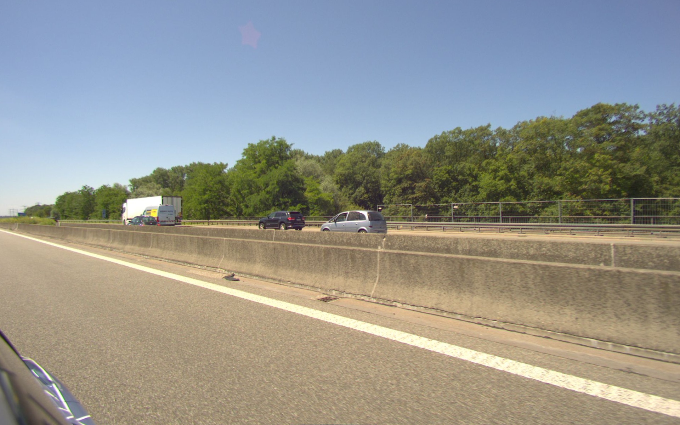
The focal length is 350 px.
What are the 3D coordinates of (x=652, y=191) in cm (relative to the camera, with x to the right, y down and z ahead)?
(5271, -320, 5853)

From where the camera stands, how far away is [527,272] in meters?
4.46

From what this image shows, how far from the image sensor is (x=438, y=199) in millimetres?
69835

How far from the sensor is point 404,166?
72979mm

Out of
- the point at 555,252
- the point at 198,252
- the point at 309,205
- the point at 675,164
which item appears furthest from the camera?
the point at 675,164

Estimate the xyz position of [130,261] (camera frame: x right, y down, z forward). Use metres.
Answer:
(-6.79, 1.63, 11.77)

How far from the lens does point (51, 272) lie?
9.86 m

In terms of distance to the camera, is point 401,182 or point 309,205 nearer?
point 309,205

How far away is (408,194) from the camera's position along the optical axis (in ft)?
249

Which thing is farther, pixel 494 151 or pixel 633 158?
pixel 494 151

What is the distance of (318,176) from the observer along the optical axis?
73.9 m

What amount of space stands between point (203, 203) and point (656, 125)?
86158 mm

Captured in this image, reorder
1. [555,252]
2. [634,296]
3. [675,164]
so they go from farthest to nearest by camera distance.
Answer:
[675,164] > [555,252] > [634,296]

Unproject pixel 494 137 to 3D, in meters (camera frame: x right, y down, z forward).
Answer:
(33.79, -15.19, 74.69)

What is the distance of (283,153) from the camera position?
189 feet

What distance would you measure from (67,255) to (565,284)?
658 inches

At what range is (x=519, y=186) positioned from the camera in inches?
2446

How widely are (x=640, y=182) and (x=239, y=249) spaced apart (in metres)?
75.3

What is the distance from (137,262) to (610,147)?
71.3 metres

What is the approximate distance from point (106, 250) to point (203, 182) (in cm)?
4755

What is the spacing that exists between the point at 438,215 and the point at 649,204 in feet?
110

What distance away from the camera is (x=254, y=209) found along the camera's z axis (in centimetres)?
5184

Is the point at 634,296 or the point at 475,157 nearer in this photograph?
the point at 634,296
